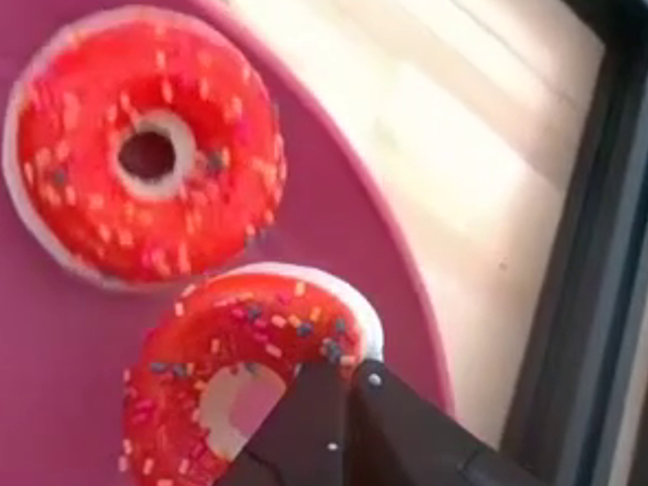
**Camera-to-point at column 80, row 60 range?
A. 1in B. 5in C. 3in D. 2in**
B

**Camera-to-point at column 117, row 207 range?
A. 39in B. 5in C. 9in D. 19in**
B

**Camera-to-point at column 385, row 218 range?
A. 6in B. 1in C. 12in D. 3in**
A

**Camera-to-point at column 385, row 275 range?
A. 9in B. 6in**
B

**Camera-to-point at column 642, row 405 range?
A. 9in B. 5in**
A

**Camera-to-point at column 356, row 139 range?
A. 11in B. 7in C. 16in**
B

